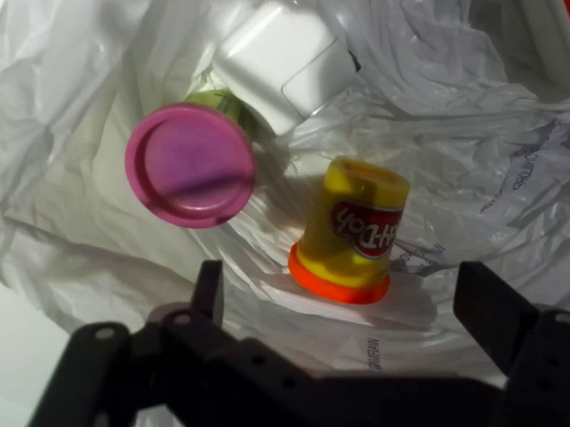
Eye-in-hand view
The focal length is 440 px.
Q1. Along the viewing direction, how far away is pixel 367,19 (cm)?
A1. 18.3

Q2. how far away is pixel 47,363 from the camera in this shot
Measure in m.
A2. 0.303

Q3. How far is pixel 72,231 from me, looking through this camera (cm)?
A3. 14.8

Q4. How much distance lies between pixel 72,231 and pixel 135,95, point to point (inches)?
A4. 2.7

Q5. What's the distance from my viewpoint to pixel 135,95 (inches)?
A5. 7.3

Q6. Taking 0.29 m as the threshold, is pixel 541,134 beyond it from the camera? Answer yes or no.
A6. No.

